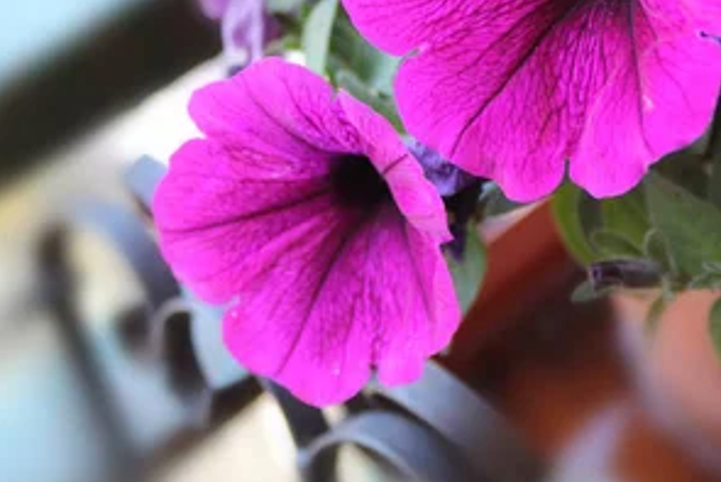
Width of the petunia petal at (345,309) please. 3.6 centimeters.
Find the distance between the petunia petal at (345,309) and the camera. 28.9 centimeters.
